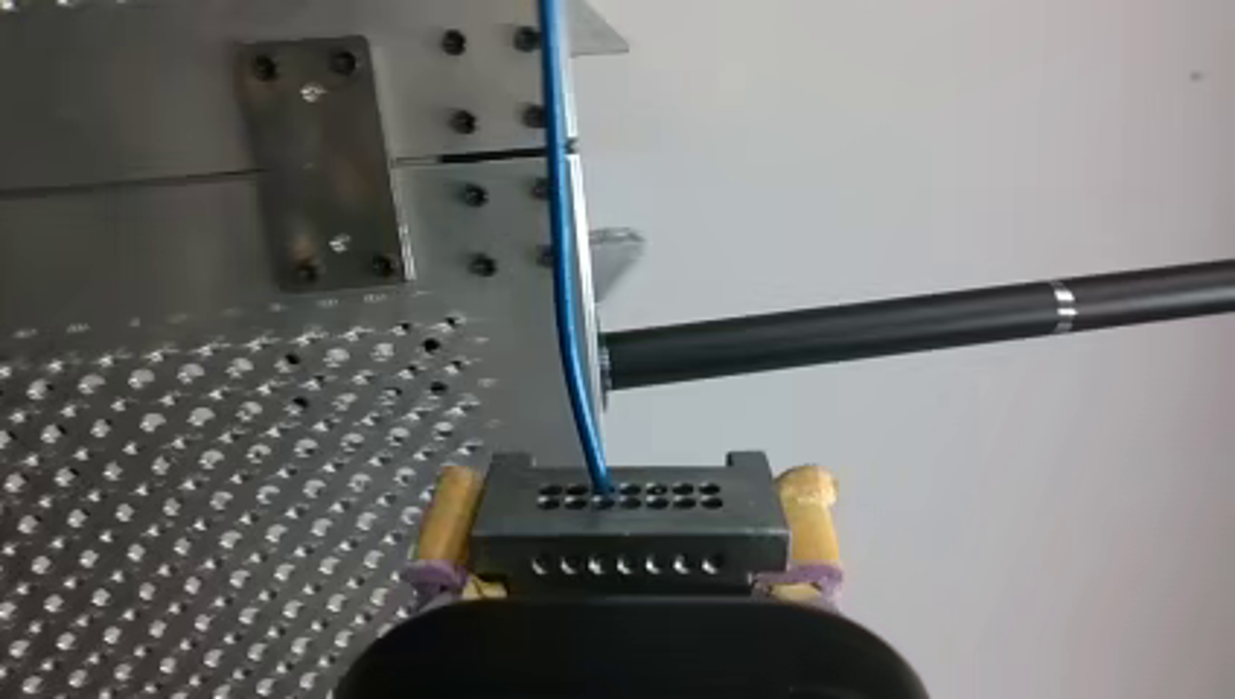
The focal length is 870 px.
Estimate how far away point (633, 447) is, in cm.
46.2
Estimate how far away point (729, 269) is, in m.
0.432
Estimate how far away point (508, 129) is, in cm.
36.8
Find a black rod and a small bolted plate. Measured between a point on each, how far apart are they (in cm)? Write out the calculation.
Black rod: at (825, 336), depth ≈ 45.1 cm
Small bolted plate: at (307, 85), depth ≈ 34.6 cm
Difference across the image ≈ 24.7 cm
Depth difference = 45.1 − 34.6 = 10.5 cm
Distance = √(difference across the image² + depth difference²) = √(24.7² + 10.5²) = 26.8 cm
